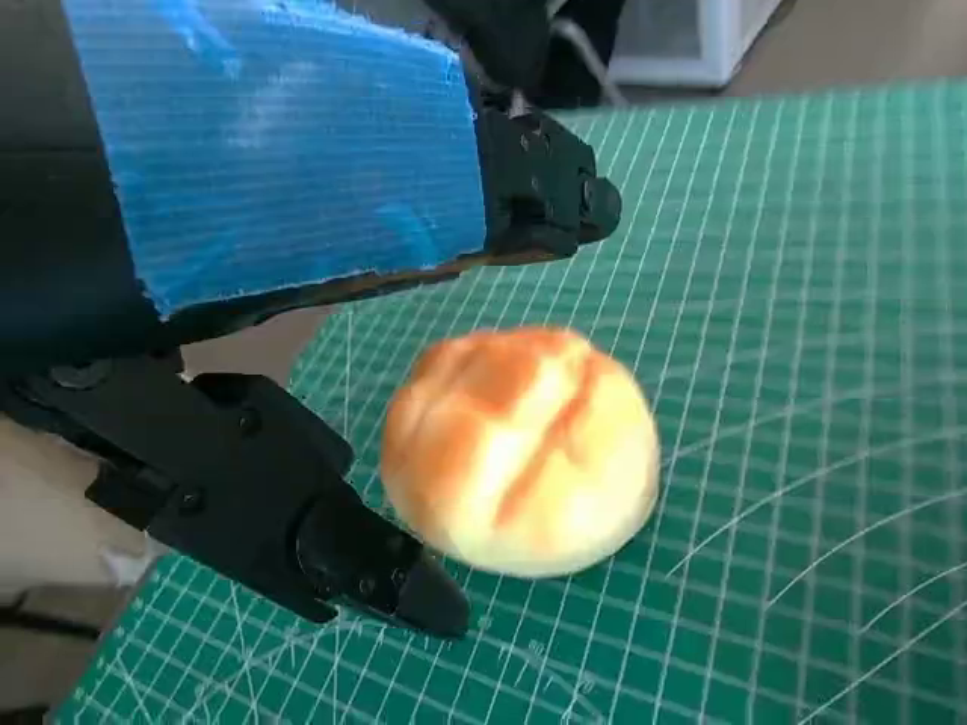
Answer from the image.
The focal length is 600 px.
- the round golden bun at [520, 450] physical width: 3.0 inches
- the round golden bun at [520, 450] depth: 5.8 inches
